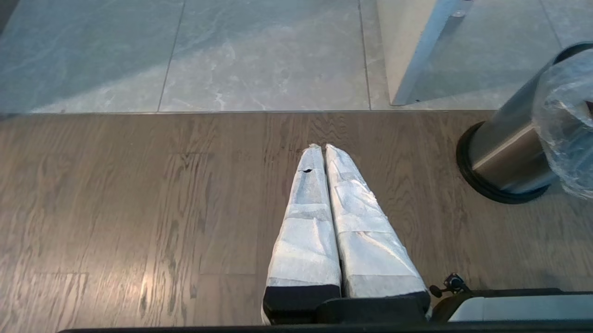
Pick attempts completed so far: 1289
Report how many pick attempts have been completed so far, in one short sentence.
So far, 1289 pick attempts have been completed.

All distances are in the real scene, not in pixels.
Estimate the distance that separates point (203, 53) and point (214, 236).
roughly 0.587 meters

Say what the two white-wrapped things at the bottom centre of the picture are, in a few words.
Gripper fingers wrapped in tape

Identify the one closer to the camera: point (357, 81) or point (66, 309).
point (66, 309)

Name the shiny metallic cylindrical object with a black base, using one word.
Bin

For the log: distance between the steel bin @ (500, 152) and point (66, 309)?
roughly 1.017 meters

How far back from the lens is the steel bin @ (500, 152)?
roughly 0.649 meters

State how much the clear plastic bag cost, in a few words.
Can't tell from the photo

